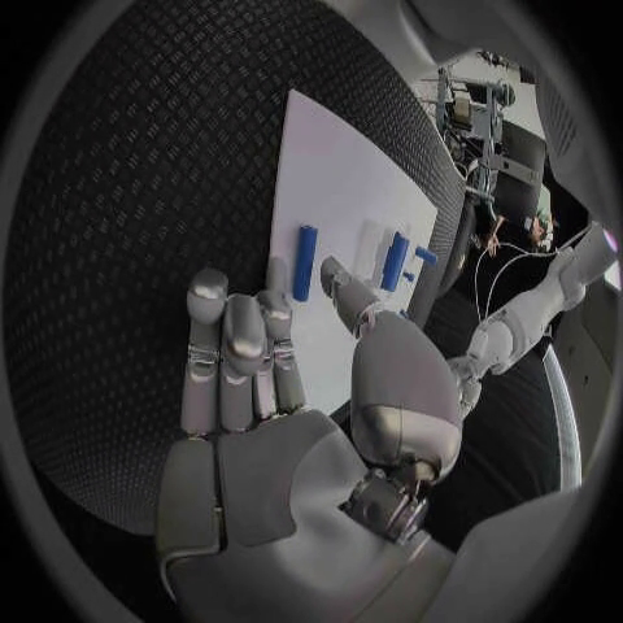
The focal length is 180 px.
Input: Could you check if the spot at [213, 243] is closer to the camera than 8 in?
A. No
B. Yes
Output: B. Yes
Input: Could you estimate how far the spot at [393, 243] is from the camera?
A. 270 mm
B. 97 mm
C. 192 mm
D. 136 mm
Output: C. 192 mm
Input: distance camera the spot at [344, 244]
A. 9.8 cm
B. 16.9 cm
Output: B. 16.9 cm
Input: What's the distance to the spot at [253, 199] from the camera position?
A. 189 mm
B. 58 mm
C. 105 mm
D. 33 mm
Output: C. 105 mm
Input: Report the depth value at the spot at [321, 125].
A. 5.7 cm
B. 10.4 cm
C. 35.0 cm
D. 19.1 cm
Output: B. 10.4 cm
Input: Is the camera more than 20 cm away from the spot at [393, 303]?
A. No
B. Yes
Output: B. Yes
